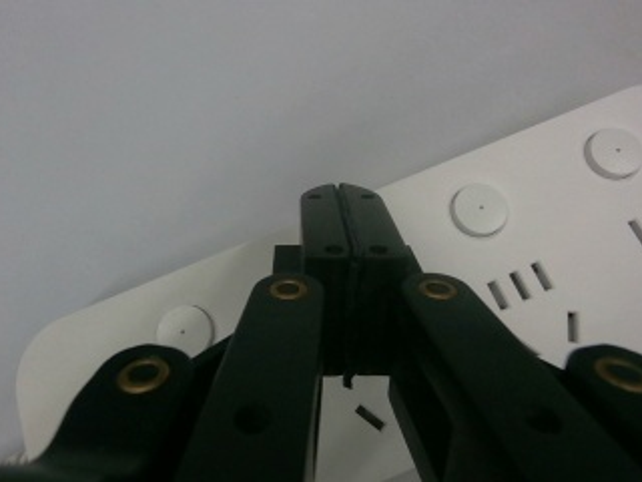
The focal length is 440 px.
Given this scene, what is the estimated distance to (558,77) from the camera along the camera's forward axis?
0.167 meters

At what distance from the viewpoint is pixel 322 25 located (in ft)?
0.577

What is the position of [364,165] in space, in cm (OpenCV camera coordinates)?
(1.5, -2.7, 15.8)

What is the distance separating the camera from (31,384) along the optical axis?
10.8 cm

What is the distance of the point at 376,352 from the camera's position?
0.278 ft

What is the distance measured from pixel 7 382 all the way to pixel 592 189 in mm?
189

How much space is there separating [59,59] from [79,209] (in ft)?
0.225

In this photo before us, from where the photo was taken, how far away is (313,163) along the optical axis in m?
0.159

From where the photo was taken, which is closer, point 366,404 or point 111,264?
point 366,404

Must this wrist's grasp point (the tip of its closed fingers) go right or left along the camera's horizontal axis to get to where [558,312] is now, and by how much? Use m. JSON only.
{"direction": "right", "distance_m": 0.055}

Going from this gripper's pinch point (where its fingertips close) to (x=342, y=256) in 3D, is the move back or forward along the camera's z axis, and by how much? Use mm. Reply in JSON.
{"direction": "back", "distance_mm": 31}

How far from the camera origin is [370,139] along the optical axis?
0.161 metres

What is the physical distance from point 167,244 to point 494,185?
0.107m

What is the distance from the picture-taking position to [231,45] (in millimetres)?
174

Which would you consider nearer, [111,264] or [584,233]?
[584,233]

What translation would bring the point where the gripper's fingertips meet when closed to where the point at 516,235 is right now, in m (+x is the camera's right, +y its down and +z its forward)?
(0.047, -0.003, 0.006)

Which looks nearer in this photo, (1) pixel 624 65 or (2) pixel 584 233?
(2) pixel 584 233

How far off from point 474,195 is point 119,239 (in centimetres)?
11.8

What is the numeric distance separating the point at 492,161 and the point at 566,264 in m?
0.034

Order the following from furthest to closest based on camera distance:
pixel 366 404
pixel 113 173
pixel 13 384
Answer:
1. pixel 113 173
2. pixel 13 384
3. pixel 366 404

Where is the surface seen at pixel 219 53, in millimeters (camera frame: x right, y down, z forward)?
(-41, -75, 173)

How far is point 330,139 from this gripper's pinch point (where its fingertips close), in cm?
6.3

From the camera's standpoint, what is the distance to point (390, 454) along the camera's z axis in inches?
4.09

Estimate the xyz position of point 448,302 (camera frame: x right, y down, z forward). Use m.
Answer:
(0.021, 0.010, 0.073)

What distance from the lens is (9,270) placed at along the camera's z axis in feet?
0.489

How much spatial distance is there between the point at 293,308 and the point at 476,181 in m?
0.076

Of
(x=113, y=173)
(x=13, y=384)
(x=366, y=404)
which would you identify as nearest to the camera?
(x=366, y=404)
